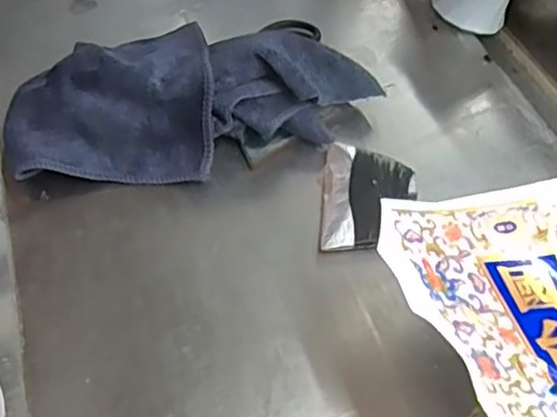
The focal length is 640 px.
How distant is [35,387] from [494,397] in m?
0.23

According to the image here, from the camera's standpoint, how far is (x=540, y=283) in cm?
32.4

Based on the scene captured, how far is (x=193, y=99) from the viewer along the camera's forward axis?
42.3 cm

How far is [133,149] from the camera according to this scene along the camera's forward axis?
1.414ft

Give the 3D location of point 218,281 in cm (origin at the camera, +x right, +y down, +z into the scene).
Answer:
(-3.7, 4.4, 38.6)

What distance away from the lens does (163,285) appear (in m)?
0.38

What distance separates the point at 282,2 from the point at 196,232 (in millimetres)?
268

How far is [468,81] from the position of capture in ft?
1.66

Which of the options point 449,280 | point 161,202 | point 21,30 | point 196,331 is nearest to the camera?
point 449,280

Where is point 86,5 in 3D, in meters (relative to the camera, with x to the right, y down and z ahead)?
(-0.172, -0.182, 0.552)

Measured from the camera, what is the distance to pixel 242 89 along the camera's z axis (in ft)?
1.40

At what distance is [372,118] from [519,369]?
0.23 m

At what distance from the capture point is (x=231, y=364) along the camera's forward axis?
35.6cm

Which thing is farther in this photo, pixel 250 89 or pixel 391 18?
pixel 391 18

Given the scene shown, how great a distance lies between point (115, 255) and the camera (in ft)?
1.30

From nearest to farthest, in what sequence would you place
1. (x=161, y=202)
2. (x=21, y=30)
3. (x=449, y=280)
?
(x=449, y=280) → (x=161, y=202) → (x=21, y=30)

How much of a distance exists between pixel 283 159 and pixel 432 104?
5.44 inches

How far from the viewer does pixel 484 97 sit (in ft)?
1.61

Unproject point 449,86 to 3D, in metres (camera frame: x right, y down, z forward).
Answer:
(0.131, -0.095, 0.509)

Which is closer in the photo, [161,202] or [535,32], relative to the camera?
[161,202]

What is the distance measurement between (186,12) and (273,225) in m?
0.24

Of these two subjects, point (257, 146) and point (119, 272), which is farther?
point (257, 146)

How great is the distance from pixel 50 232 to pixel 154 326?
0.338 feet
